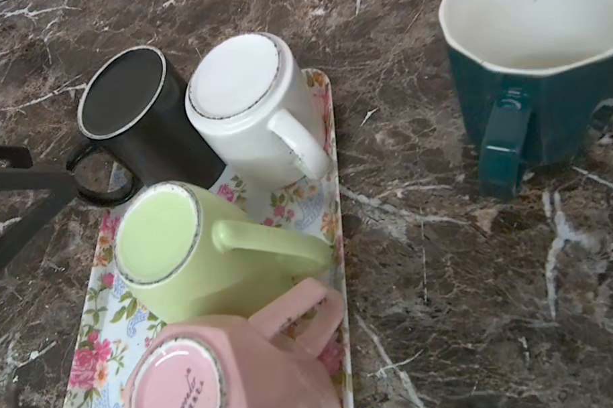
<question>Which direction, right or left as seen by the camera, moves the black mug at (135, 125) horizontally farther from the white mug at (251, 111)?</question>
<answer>Left.</answer>
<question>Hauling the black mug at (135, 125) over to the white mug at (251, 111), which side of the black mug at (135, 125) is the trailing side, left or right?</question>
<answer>Left.</answer>
